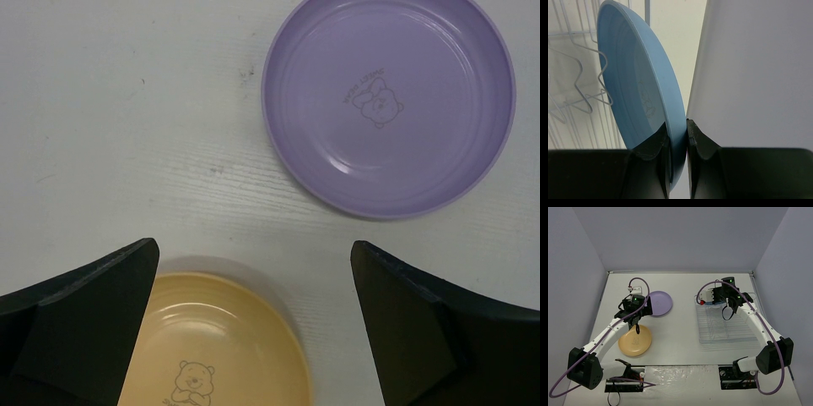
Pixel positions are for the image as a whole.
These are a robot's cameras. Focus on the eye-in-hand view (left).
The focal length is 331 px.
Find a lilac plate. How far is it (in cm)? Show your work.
Pixel: (388, 101)
Endpoints: (263, 108), (514, 108)
Size in the image = 514 - 263 = 251 px
Real size ~ 20.0 cm
Distance from the camera = focal length * real size / size in the image = 331 * 20.0 / 251 = 26.4 cm
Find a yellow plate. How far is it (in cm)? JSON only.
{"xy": [220, 347], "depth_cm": 27.3}
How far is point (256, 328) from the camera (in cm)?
26.9
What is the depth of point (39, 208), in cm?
28.4
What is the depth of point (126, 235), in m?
0.28
